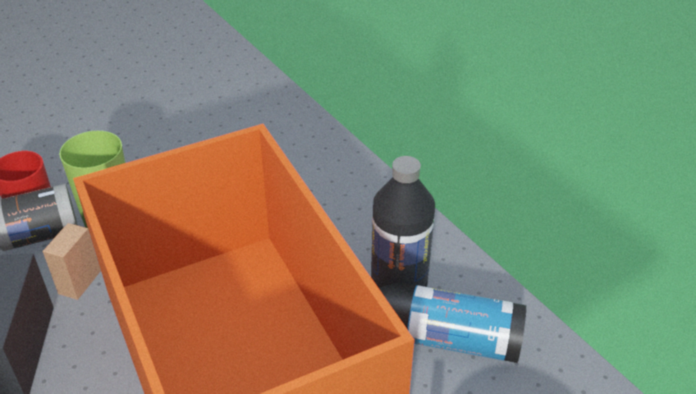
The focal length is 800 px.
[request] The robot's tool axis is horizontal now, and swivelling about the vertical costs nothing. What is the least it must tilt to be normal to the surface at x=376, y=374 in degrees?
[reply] 0
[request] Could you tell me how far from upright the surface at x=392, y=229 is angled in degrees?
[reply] 0
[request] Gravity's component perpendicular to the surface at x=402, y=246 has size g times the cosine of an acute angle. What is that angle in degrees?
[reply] 90
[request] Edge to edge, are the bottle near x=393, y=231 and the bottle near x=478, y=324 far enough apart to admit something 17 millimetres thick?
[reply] no
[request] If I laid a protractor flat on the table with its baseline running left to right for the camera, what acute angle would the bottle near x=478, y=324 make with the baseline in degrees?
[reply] 13
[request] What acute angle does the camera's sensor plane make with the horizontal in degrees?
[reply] 48
